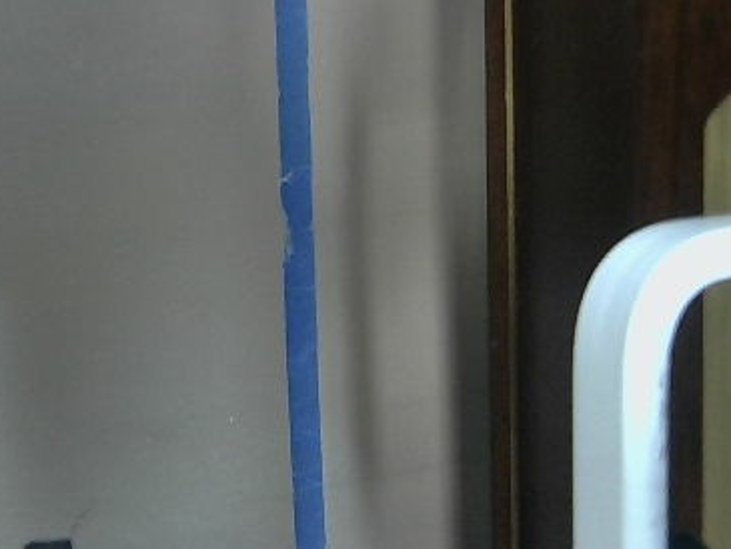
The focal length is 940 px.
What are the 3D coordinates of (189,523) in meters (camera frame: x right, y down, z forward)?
(-0.055, 0.078, 0.293)

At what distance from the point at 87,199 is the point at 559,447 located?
159mm

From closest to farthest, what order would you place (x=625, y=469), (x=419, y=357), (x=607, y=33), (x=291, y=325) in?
(x=625, y=469)
(x=607, y=33)
(x=291, y=325)
(x=419, y=357)

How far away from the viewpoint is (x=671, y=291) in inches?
6.07

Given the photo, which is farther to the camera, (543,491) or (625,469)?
(543,491)

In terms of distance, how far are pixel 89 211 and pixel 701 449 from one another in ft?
0.556

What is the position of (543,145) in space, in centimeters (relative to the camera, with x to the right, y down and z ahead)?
(5.2, -3.8, 28.0)

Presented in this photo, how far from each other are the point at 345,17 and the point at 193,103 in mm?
54

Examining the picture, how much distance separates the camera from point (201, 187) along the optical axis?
0.900 feet

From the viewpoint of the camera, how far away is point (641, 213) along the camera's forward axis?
0.698ft

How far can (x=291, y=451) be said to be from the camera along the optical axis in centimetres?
30.3

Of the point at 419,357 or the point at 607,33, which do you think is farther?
the point at 419,357

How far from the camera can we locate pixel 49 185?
0.257 meters

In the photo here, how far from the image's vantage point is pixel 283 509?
0.305 metres

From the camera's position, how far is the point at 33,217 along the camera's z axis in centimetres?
25.7

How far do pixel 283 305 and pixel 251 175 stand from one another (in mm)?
42

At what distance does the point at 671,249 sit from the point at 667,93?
6.3cm

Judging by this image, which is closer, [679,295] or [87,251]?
[679,295]

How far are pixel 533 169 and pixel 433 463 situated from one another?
107 millimetres

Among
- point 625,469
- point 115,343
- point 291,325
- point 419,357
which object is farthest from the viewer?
point 419,357

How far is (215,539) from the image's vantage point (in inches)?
11.72

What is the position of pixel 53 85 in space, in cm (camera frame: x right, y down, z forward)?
(-8.7, -5.3, 25.2)

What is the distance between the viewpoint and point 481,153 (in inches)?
12.20
